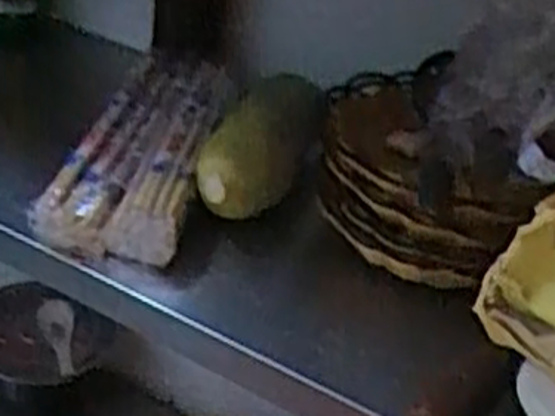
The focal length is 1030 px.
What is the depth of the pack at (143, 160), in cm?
76.7
